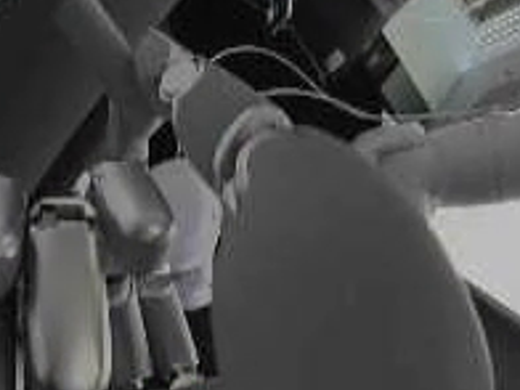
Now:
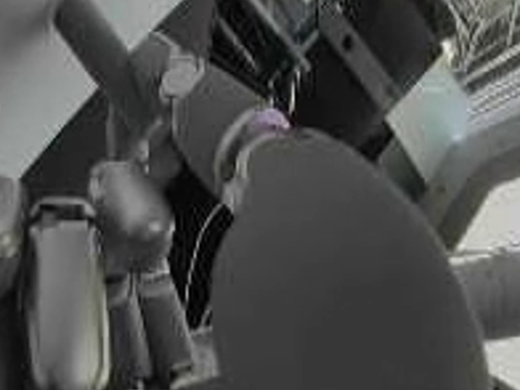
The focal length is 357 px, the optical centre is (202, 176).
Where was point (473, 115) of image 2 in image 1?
[481, 45]
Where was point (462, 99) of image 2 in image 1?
[470, 28]
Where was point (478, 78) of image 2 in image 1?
[487, 5]
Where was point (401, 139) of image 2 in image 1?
[405, 62]
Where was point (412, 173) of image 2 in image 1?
[416, 98]
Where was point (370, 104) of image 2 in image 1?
[369, 8]
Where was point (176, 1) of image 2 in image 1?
out of view
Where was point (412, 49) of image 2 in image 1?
out of view
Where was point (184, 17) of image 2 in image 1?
out of view
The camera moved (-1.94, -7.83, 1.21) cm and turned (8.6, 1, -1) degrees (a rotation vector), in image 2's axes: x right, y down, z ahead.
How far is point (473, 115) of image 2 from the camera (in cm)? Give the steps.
Same point in image 1: (481, 45)
Lens distortion: too large to triangulate
Depth by eye ≈ 317.5 cm
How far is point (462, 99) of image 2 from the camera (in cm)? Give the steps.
Same point in image 1: (470, 28)
Lens distortion: too large to triangulate
Depth by eye ≈ 324.3 cm
